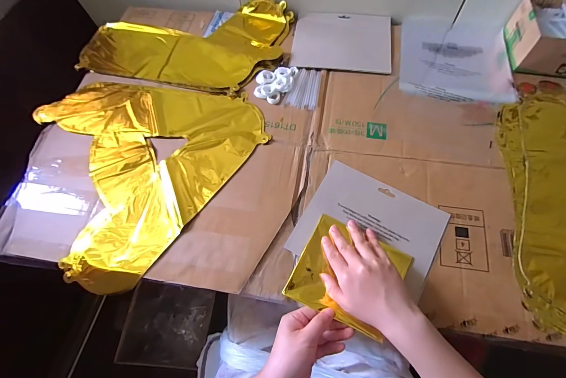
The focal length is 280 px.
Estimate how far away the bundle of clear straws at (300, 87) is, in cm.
50.7
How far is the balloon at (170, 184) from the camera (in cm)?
47.7
